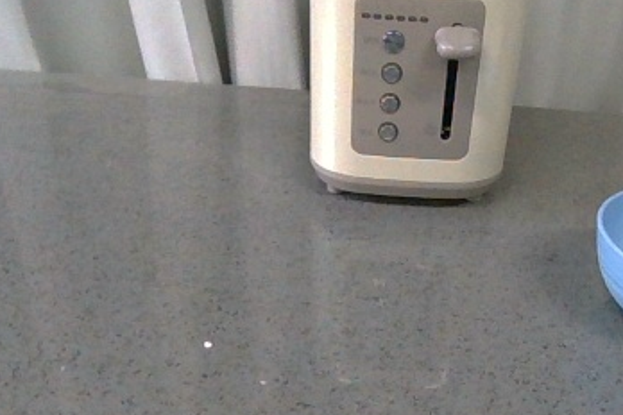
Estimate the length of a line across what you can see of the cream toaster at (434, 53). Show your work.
Physical span: about 14.2 cm
Edges: (311, 46), (519, 58)
Span in pixels = sqrt((519 - 311)^2 + (58 - 46)^2) = 208 px
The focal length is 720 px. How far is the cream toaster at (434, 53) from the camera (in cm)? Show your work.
Depth = focal length * physical span / span in pixels = 720 * 14.2 / 208 = 49.2 cm
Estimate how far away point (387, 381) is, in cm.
37.8
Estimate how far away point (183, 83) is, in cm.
78.1
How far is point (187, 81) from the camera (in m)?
0.776
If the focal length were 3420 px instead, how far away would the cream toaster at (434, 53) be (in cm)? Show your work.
Depth = focal length * physical span / span in pixels = 3420 * 14.2 / 208 = 233.5 cm
